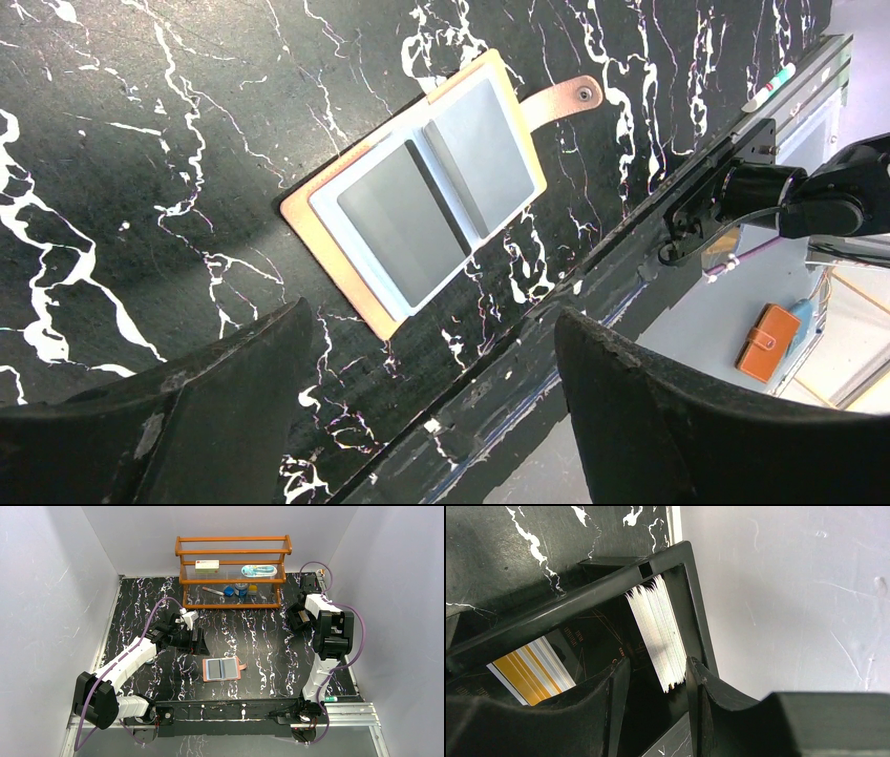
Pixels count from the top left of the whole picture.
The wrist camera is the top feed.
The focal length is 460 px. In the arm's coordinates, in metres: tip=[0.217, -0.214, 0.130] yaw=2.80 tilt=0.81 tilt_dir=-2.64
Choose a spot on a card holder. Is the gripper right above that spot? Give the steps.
Card holder: pixel (425, 194)
Spot straight below the gripper: (312, 240)
Gap right in the picture ≈ 0.066 m
Gap up in the picture ≈ 0.018 m
Picture right, in the arm's axes = (cos(yaw), sin(yaw)) = (cos(2.80), sin(2.80)) = (-0.942, 0.335)
Picture up, in the arm's axes = (-sin(yaw), cos(yaw)) = (-0.335, -0.942)
Move = gap right × picture right + gap up × picture up = 0.066 × (-0.942, 0.335) + 0.018 × (-0.335, -0.942) = (-0.068, 0.005) m
Target = tip + move = (0.217, -0.214) + (-0.068, 0.005) = (0.149, -0.209) m
Distance to move = √((-0.068)² + 0.005²) = 0.068 m
Lined up (within 0.02 m)? 0.068 ≥ 0.02, so no
